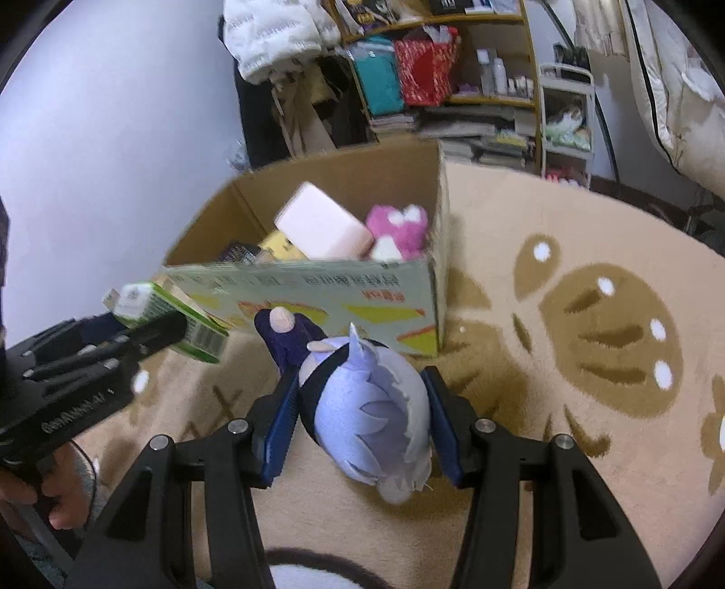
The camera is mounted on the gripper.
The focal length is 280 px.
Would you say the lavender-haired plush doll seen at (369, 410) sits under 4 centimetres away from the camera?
no
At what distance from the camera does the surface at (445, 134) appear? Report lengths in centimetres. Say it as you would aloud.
ninety-one centimetres
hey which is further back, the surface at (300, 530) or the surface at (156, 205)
the surface at (156, 205)
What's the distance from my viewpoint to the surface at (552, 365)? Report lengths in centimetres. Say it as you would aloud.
seventeen centimetres
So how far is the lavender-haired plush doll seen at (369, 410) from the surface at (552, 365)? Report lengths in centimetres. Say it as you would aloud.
seventeen centimetres
